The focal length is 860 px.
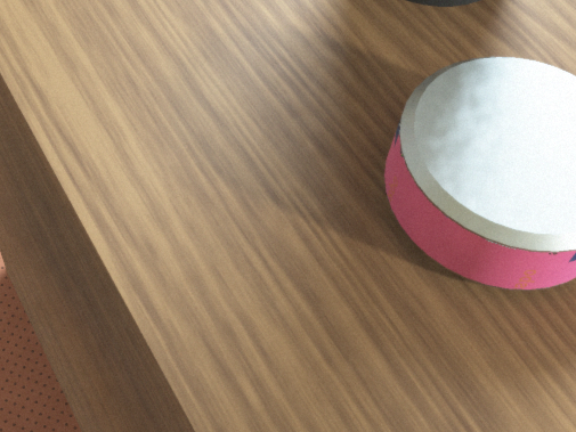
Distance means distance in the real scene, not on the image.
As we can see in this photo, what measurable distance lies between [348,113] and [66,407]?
0.55 metres

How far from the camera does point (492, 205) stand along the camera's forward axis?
290 mm

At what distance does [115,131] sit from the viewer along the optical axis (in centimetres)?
33.3

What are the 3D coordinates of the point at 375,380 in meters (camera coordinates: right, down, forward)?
(0.029, 0.054, 0.290)

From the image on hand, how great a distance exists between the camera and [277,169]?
33.2cm

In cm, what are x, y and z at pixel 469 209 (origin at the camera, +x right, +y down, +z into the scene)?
(5.9, -0.2, 28.8)

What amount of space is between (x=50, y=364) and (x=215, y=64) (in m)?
0.53

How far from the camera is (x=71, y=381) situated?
25.93 inches

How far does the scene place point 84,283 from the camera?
0.37m

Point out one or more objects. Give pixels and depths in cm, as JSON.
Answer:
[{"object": "can", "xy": [512, 172], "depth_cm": 29.8}]

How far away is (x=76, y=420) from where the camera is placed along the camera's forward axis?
0.78m

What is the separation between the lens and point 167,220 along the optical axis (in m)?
0.31

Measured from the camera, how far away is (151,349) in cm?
28.6
